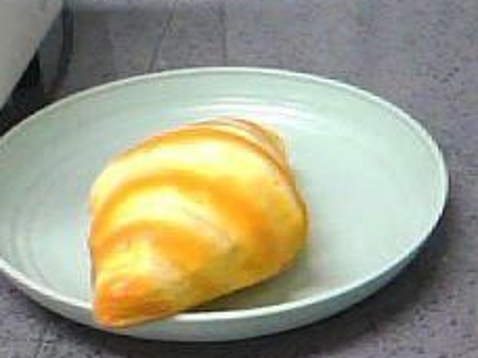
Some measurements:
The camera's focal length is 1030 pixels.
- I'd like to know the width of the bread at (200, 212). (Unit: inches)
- 3.1 inches
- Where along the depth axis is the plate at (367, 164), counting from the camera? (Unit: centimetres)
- 46.1 centimetres
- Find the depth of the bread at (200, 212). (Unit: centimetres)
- 35.3 centimetres
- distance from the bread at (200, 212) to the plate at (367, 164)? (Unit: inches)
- 5.1 inches
